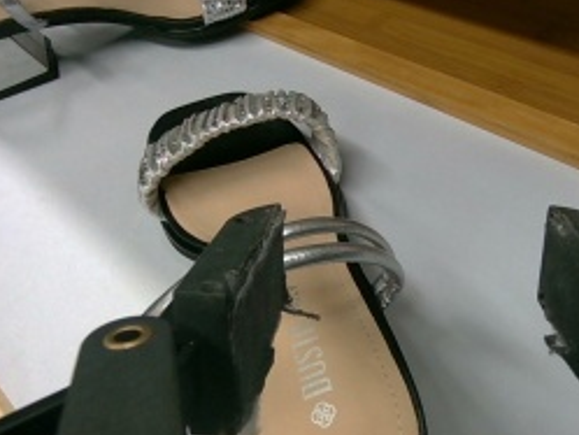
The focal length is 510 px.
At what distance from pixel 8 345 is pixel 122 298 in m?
0.052

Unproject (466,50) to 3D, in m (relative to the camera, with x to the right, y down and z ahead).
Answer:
(0.112, -0.107, 0.306)

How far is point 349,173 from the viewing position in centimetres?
27.0

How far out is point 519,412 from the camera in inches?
6.98

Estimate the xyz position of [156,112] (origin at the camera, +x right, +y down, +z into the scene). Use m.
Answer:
(-0.083, -0.067, 0.340)

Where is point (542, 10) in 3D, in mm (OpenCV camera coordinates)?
(170, -140, 316)

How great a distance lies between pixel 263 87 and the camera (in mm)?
333

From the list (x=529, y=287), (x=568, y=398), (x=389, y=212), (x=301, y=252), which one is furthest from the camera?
(x=389, y=212)

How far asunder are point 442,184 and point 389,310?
7.5cm

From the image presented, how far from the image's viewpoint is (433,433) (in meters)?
0.181

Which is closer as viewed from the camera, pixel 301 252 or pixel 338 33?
pixel 301 252

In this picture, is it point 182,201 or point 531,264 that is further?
point 182,201

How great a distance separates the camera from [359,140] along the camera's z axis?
0.284 metres

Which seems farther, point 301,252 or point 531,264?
point 531,264

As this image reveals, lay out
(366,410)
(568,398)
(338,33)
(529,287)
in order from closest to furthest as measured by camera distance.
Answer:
1. (366,410)
2. (568,398)
3. (529,287)
4. (338,33)

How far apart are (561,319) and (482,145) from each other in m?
0.191

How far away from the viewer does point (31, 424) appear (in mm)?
68

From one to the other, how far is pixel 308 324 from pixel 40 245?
0.181 meters

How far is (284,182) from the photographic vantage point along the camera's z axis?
25.4 cm

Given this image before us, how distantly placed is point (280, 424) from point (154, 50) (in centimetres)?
31.7

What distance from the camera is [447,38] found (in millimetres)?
318

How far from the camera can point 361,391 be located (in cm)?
14.7

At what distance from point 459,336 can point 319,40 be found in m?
0.222
